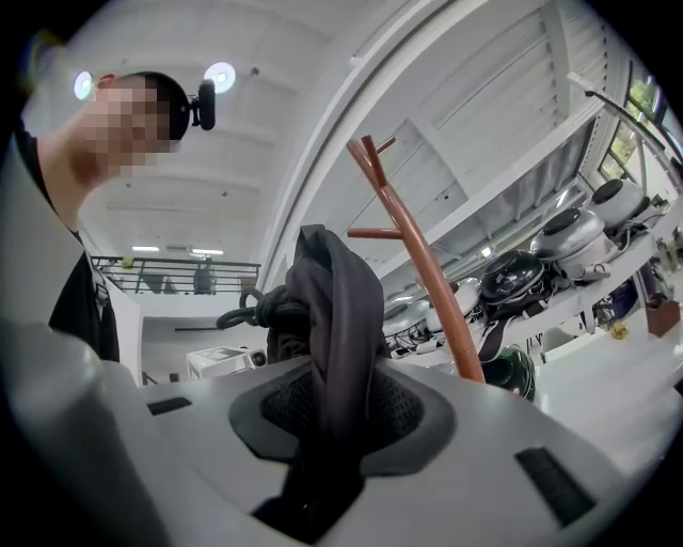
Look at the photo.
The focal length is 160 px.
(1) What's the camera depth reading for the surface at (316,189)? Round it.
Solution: 1.2 metres
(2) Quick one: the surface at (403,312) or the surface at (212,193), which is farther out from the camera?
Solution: the surface at (212,193)
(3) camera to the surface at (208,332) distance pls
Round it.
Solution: 3.3 metres
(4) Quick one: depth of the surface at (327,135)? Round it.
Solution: 1.1 metres
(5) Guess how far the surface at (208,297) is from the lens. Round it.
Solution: 3.1 metres
